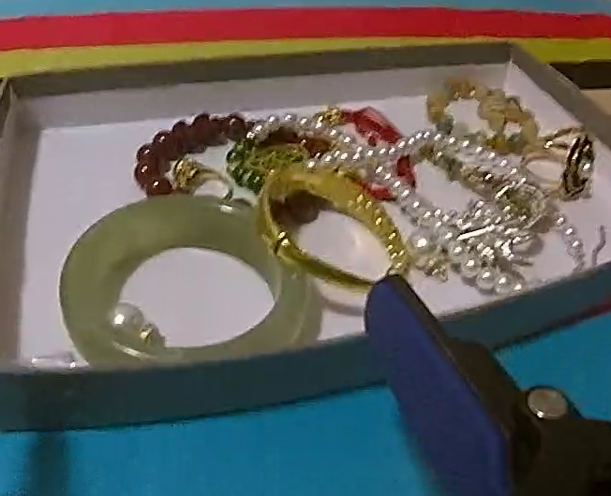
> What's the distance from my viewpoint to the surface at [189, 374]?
approximately 5.6 inches
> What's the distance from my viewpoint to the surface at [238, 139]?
approximately 10.3 inches
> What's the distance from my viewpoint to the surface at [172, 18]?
approximately 15.3 inches
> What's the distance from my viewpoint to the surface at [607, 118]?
approximately 10.5 inches
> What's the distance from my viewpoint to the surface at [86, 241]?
approximately 7.1 inches
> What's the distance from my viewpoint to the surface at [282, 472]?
approximately 6.0 inches
